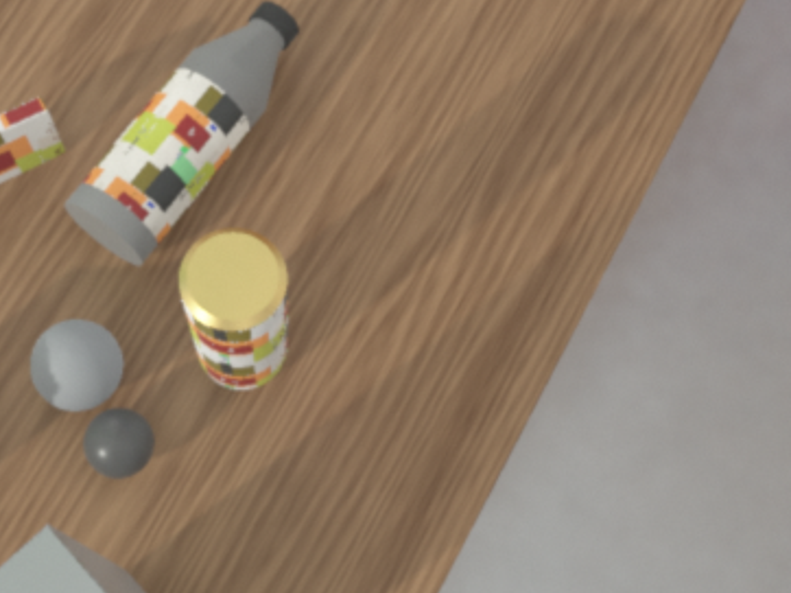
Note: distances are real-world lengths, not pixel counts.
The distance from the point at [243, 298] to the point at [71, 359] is 12.8 cm.
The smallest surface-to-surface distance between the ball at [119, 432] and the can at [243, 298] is 4.5 cm.
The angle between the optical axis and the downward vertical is 18°.
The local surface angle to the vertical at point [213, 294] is 90°.
